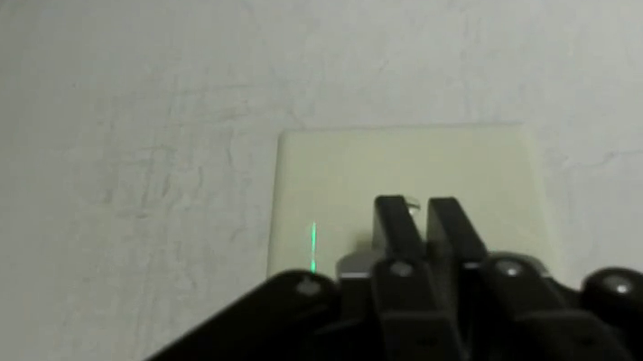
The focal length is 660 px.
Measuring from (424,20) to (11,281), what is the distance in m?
0.162

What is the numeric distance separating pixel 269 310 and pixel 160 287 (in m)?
0.087

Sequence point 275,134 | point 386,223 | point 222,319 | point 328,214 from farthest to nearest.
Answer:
point 275,134
point 328,214
point 386,223
point 222,319

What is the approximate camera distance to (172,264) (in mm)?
193

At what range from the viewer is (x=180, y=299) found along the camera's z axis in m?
0.187

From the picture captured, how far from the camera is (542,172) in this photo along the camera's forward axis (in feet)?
0.648

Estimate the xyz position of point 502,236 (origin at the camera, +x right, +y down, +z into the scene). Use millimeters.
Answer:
(50, 15, 185)

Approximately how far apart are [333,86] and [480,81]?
4.9cm

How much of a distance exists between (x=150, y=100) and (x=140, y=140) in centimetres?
1.7

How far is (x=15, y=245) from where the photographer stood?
202 millimetres

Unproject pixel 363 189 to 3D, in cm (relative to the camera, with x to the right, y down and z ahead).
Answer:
(1.2, 0.2, 19.8)

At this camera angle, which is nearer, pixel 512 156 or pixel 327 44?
pixel 512 156

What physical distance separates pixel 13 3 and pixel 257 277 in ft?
0.561

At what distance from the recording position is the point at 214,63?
9.31 inches

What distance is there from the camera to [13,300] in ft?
0.630

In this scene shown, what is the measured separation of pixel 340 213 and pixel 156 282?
0.186 feet

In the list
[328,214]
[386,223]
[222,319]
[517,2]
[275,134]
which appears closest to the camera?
[222,319]

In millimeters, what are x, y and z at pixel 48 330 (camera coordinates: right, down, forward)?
(-77, 42, 186)

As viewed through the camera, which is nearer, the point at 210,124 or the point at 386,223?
the point at 386,223

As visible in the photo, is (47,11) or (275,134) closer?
(275,134)

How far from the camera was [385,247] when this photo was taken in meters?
0.146

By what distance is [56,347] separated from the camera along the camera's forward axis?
183 mm

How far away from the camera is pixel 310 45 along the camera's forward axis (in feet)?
0.776
